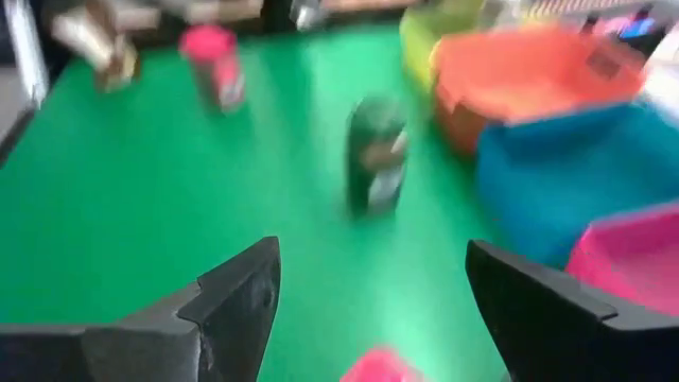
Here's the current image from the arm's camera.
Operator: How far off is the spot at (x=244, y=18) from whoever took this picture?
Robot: Approximately 0.657m.
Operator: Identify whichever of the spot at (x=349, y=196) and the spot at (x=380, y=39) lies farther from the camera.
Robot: The spot at (x=380, y=39).
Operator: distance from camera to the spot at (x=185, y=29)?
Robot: Approximately 0.584m.
